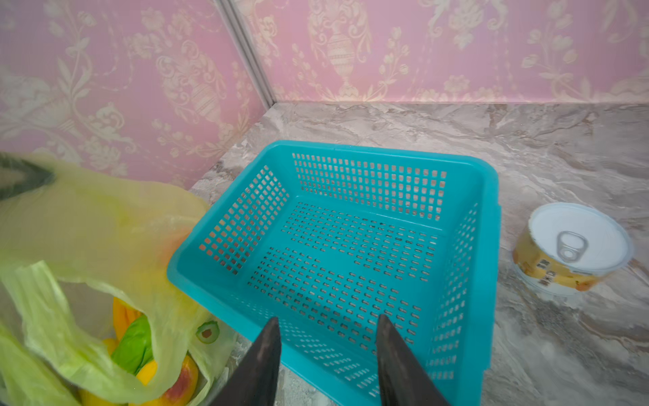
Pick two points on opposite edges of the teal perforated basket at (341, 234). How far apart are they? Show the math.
Real size ≈ 35.8 cm
Edge pixels: (171, 260), (495, 288)
Size in pixels = √((495 - 171)² + (288 - 260)²) = 325 px
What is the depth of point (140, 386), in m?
0.16
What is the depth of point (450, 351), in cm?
18.6
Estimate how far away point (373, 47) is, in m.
0.55
